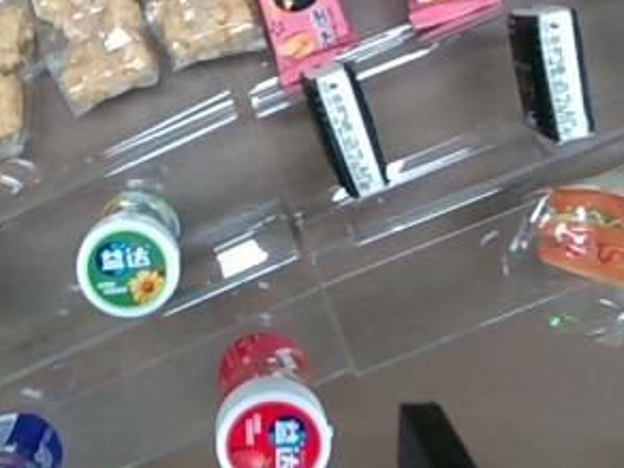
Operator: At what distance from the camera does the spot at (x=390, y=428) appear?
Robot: ~666 millimeters.
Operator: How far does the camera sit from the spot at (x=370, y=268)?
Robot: ~633 millimeters.
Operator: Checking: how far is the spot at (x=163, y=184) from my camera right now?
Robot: ~600 millimeters.
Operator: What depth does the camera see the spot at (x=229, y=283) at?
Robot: ~617 millimeters.
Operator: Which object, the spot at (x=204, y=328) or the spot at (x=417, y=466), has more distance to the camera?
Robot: The spot at (x=204, y=328).
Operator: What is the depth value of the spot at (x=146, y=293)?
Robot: ~450 millimeters.
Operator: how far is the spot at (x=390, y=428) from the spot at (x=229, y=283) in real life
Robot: ~171 millimeters.
